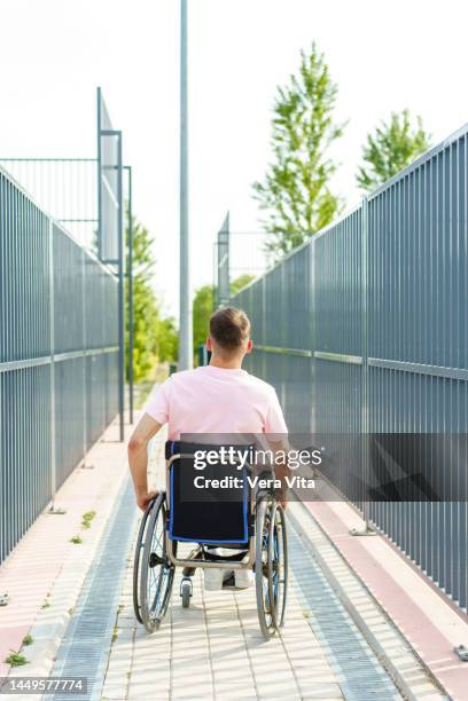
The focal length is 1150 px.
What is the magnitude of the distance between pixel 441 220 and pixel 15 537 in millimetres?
3540

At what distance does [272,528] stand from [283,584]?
1.83ft

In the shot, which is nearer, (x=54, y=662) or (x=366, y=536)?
(x=54, y=662)

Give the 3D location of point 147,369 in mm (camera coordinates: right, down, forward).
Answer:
(-2929, 640, 38969)

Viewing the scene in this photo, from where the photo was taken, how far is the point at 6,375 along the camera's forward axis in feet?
22.9

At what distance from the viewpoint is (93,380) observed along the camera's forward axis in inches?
571

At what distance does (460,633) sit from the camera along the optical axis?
5.45m

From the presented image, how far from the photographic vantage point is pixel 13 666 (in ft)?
16.6

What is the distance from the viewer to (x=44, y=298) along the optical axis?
889 cm

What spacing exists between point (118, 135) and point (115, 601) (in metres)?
10.2

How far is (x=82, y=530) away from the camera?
8469 mm

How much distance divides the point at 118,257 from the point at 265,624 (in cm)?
1060

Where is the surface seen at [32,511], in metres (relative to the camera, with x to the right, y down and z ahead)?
(-1.45, 1.16, 8.33)

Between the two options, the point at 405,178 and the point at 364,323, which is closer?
the point at 405,178

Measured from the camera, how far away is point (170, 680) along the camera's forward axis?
4.91 meters

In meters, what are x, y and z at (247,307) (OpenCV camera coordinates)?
(0.24, -0.78, 21.00)

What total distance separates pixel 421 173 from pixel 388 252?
3.56 feet

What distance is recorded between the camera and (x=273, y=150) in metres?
42.8

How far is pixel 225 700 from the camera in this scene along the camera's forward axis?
468 cm

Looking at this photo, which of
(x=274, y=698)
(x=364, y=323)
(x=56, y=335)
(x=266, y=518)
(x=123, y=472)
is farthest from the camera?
(x=123, y=472)

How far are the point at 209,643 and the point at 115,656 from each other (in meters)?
0.49

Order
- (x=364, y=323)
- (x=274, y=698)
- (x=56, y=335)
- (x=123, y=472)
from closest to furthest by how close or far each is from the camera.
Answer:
(x=274, y=698)
(x=364, y=323)
(x=56, y=335)
(x=123, y=472)

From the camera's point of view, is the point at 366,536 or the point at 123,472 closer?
the point at 366,536
